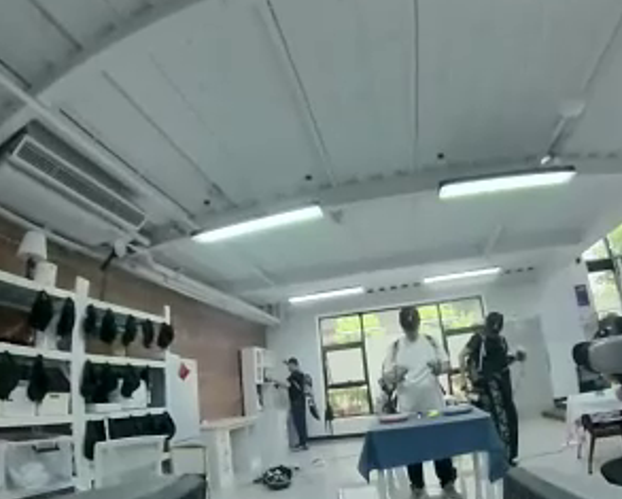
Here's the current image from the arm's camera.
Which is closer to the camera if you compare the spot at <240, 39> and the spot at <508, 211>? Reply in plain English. Going with the spot at <240, 39>.
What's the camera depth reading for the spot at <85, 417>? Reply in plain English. 6.4 ft, roughly.
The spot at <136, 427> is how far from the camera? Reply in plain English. The spot at <136, 427> sits about 7.7 ft away.
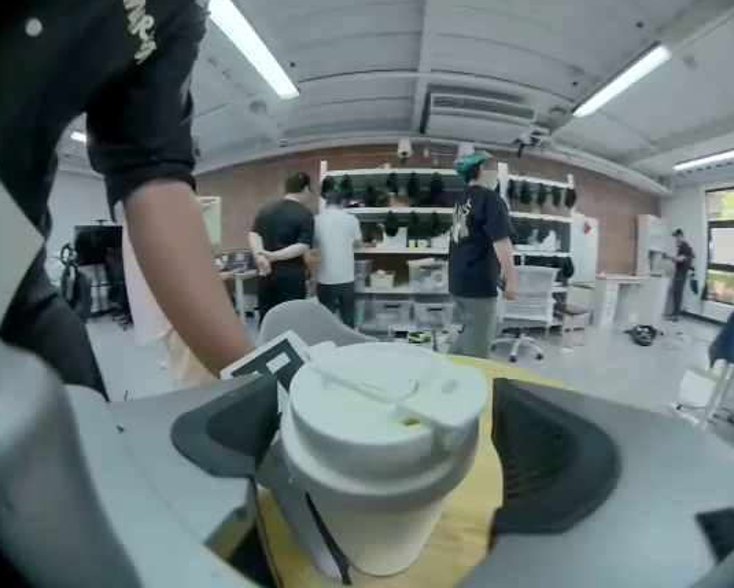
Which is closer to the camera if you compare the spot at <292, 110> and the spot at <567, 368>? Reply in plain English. Going with the spot at <567, 368>.
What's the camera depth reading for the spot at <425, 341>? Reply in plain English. 6.8 ft, roughly.
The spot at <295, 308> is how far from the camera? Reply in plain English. The spot at <295, 308> sits about 2.6 ft away.
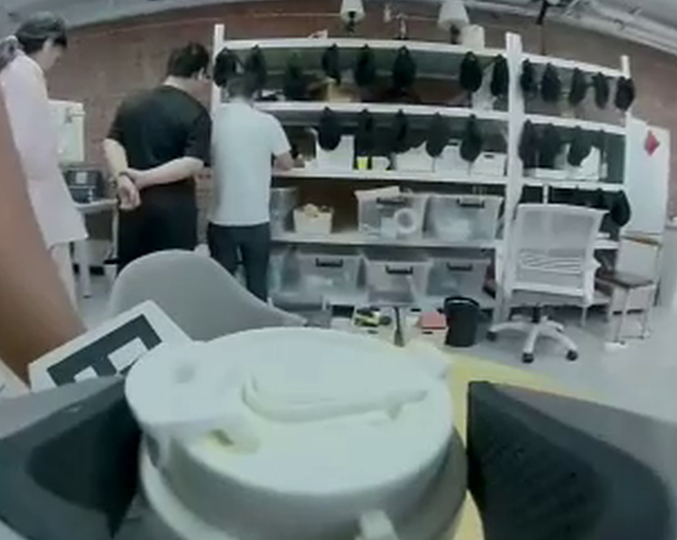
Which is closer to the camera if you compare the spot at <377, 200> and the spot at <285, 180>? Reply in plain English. Going with the spot at <377, 200>.
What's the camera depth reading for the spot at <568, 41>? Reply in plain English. 8.0 ft, roughly.
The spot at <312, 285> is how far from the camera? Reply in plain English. The spot at <312, 285> sits about 7.8 ft away.
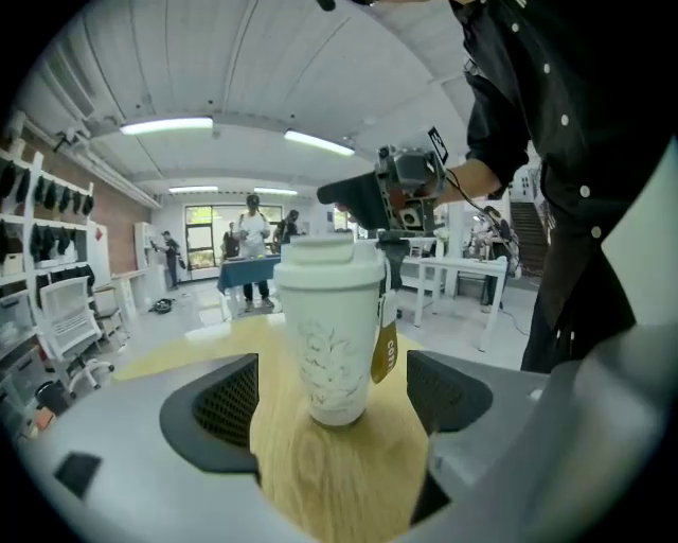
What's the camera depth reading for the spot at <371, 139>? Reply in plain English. 8.2 ft, roughly.
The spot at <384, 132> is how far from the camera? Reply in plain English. The spot at <384, 132> sits about 7.4 ft away.
